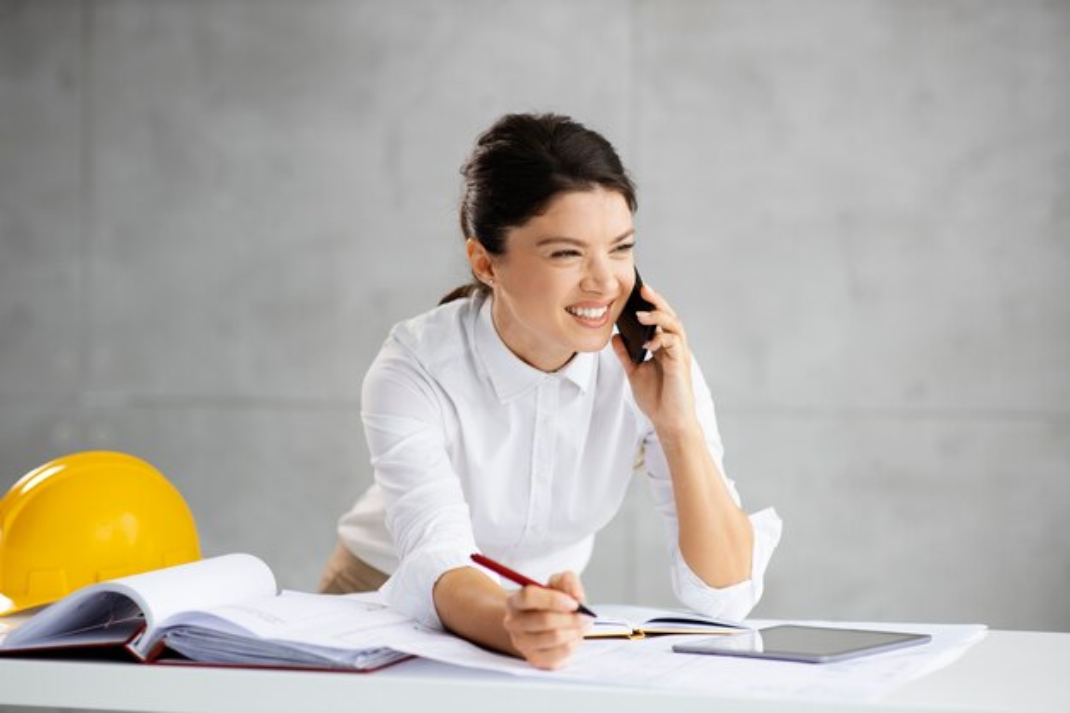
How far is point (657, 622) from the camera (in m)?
2.53
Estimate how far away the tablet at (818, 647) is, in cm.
240.4
